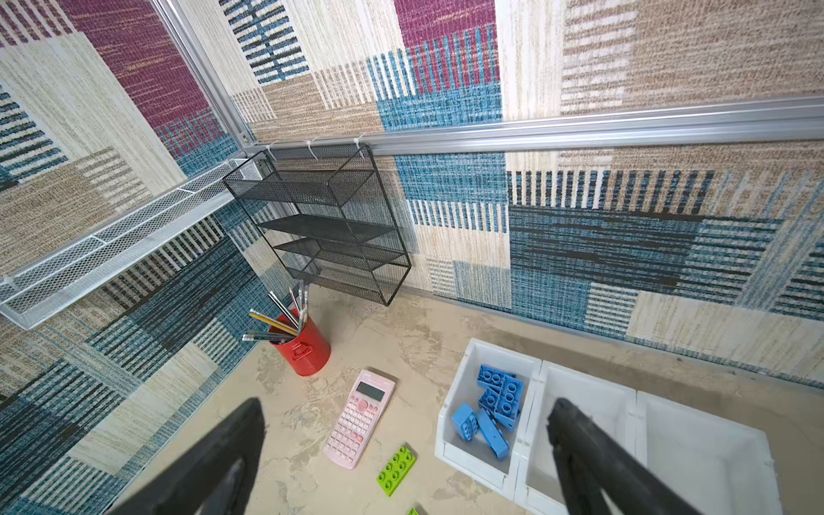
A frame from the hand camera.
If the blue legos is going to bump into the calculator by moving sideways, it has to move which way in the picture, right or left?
left
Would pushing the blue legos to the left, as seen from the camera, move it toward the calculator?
yes
